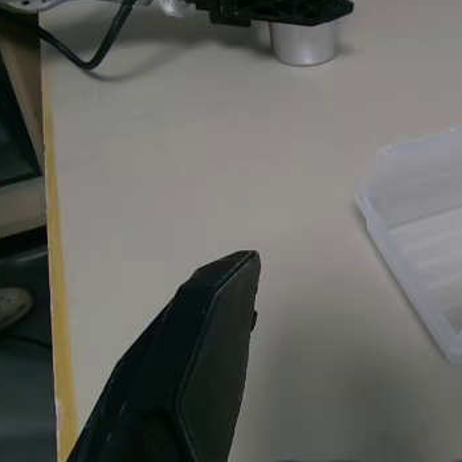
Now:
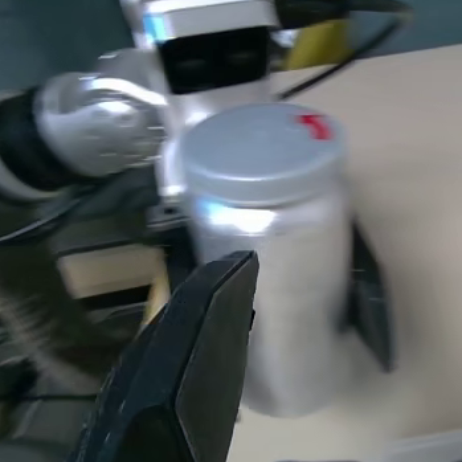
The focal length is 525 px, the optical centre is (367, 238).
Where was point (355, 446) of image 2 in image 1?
[320, 192]
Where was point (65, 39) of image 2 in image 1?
out of view
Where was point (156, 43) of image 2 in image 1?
out of view
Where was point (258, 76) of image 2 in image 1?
out of view
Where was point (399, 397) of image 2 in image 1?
[349, 153]
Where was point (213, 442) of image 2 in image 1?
on the gripper
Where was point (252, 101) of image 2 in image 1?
out of view
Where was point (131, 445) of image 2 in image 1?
on the gripper
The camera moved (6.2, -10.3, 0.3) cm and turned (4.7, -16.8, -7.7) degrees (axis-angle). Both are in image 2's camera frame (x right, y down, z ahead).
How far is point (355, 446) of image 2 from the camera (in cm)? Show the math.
In image 1: (320, 192)
Lens distortion: small
With the camera's turn undone = (320, 192) rotated by (-4.7, 16.8, 7.7) degrees = (479, 239)
Parallax in y = 239 − 446 = -207 px
Pixels from centre = 239 − 238 = 1 px
Depth = (focal length × move down − pixels from centre × move ahead) / parallax = (525 × (-10.3) − 1 × 0.3) / (-207) = (-5407.5 − 0.3) / (-207) = -5407.8 / (-207) = 26.1 cm
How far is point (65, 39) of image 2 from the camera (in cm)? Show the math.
In image 1: out of view, so can't triangulate
Depth by eye ≈ 96.6 cm
